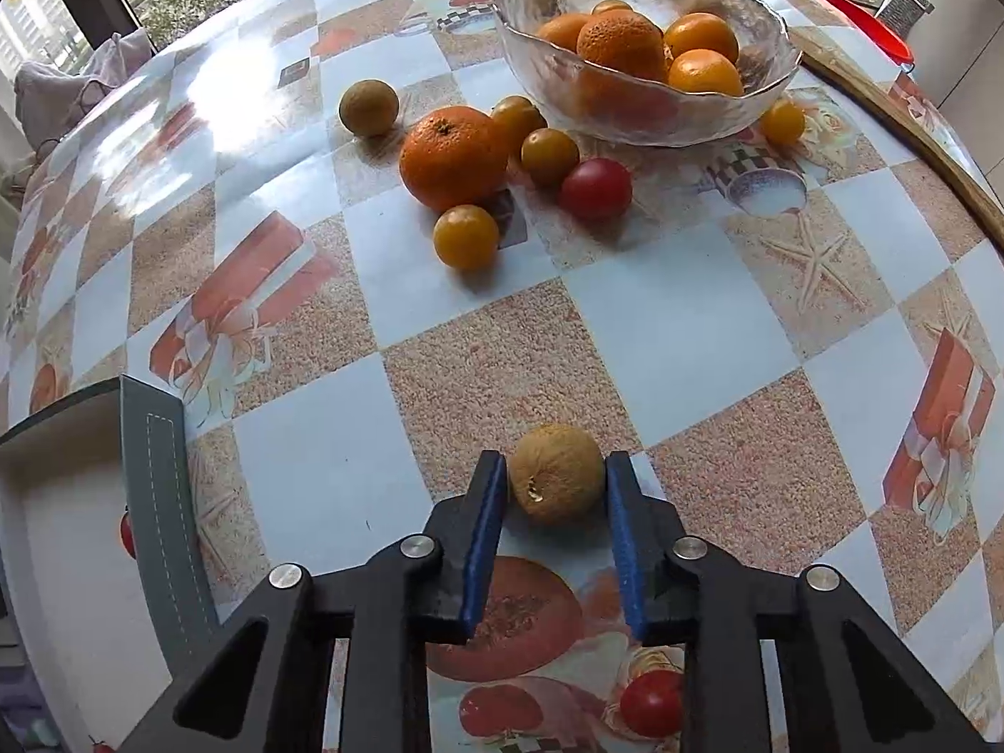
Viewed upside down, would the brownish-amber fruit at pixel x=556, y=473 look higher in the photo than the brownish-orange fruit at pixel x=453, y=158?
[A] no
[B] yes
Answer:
B
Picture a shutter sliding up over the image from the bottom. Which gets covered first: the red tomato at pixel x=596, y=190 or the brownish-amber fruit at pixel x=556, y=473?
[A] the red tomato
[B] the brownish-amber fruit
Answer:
B
